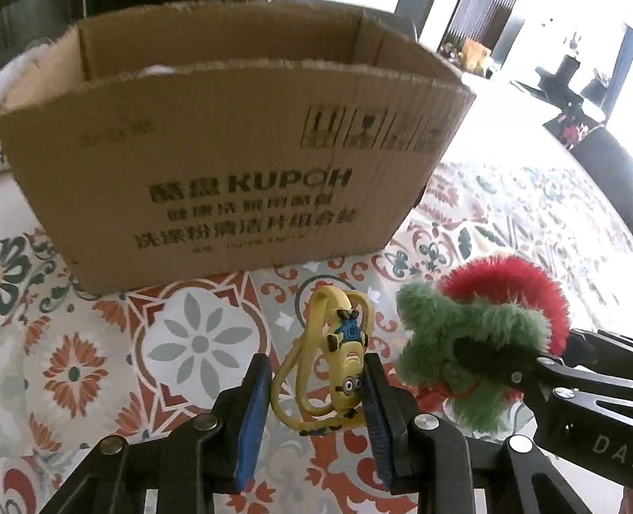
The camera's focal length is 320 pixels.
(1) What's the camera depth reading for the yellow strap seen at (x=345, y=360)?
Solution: Close to 10.2cm.
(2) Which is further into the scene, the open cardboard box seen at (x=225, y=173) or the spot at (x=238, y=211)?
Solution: the spot at (x=238, y=211)
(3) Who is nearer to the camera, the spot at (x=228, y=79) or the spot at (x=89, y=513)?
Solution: The spot at (x=89, y=513).
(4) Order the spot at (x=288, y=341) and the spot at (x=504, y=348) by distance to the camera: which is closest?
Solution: The nearer one is the spot at (x=504, y=348).
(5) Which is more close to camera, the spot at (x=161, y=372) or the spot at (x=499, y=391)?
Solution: the spot at (x=499, y=391)
